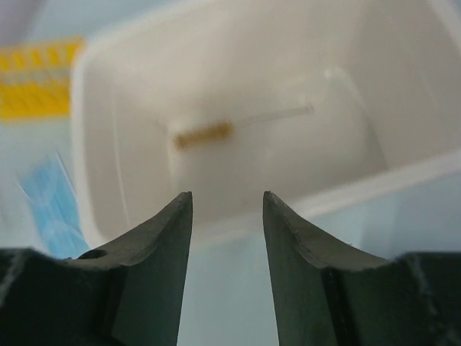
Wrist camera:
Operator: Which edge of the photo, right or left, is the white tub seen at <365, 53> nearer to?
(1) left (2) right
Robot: 2
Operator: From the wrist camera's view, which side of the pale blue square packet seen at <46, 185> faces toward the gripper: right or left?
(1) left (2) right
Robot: 2
